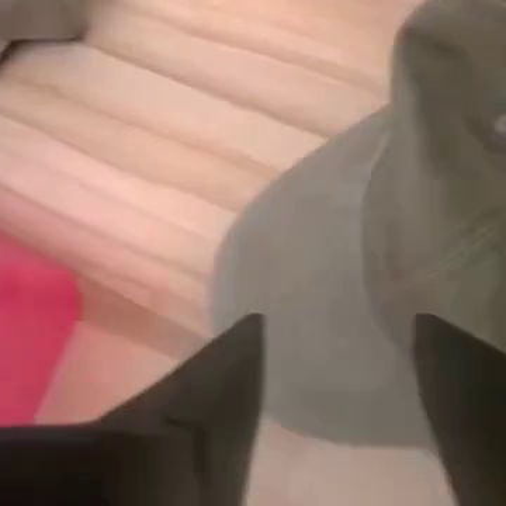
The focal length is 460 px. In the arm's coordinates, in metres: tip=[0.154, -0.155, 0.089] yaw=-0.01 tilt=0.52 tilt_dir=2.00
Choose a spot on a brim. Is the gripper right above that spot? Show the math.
Brim: pixel (288, 295)
Spot straight below the gripper: (374, 321)
Offset right in the image ≈ -0.040 m
Offset up in the image ≈ 0.012 m
Image right, in the arm's axes = (cos(yaw), sin(yaw)) = (cos(-0.01), sin(-0.01)) = (1.000, -0.010)
Image up, in the arm's axes = (-sin(yaw), cos(yaw)) = (0.010, 1.000)
Move = offset right × image right + offset up × image up = -0.040 × (1.000, -0.010) + 0.012 × (0.010, 1.000) = (-0.040, 0.012) m
Target = tip + move = (0.154, -0.155) + (-0.040, 0.012) = (0.114, -0.143) m
Length of the move = √((-0.040)² + 0.012²) = 0.042 m
Lined up (within 0.02 m)? 0.042 ≥ 0.02, so no
